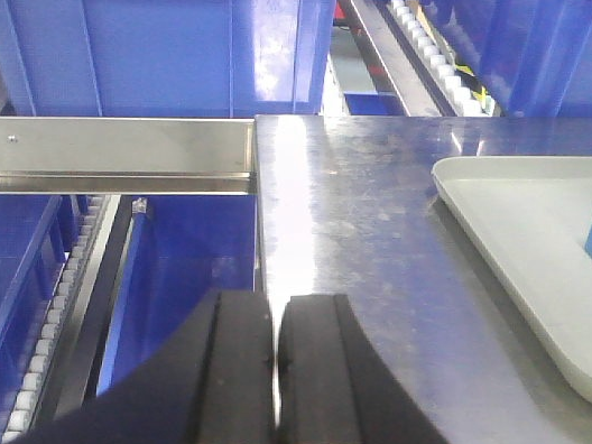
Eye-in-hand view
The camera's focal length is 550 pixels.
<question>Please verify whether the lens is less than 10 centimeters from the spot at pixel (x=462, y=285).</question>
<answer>No</answer>
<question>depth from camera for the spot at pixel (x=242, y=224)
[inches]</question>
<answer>44.6 inches</answer>
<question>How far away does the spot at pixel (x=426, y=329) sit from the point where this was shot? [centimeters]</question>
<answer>30.3 centimeters</answer>
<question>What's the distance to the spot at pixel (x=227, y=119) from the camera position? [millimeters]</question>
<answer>564 millimeters</answer>
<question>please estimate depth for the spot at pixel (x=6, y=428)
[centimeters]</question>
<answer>84.4 centimeters</answer>
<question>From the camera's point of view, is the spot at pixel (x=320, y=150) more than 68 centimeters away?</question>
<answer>No</answer>
